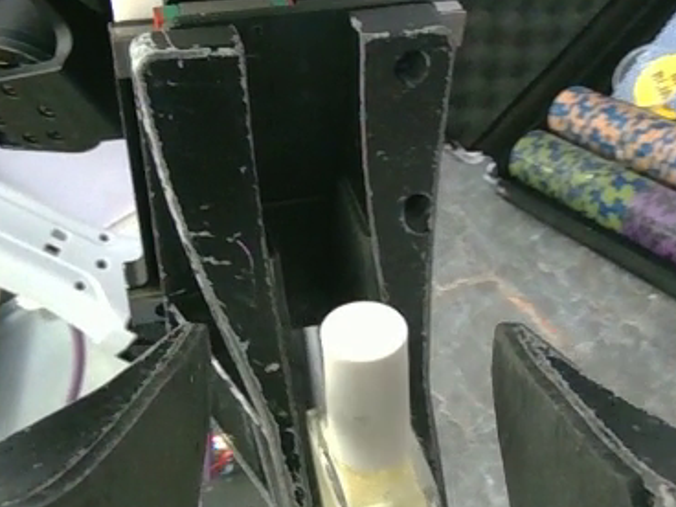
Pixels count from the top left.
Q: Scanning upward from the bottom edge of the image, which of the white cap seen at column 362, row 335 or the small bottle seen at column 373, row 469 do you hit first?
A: the small bottle
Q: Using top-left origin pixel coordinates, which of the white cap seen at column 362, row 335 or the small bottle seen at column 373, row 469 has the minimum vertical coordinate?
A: the white cap
